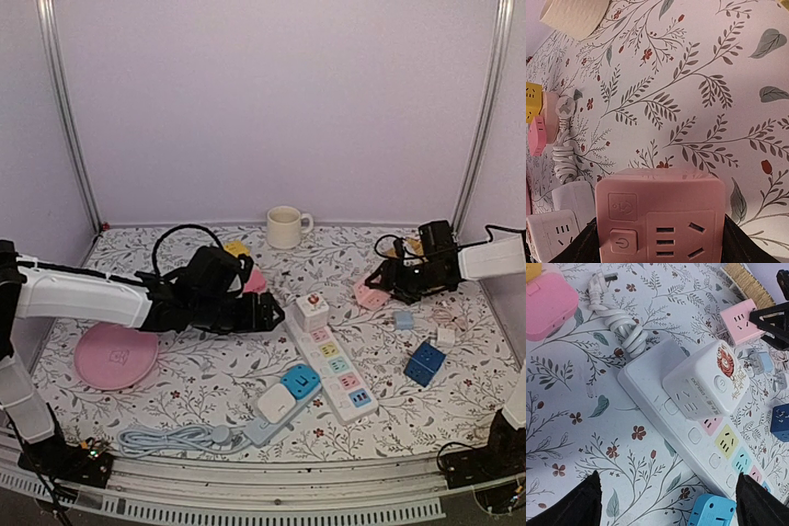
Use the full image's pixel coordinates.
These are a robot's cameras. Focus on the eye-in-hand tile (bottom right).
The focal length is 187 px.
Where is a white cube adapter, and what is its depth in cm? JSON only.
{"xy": [708, 383], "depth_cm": 14.5}
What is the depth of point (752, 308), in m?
0.255
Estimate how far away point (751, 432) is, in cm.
29.4
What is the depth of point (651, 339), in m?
0.235
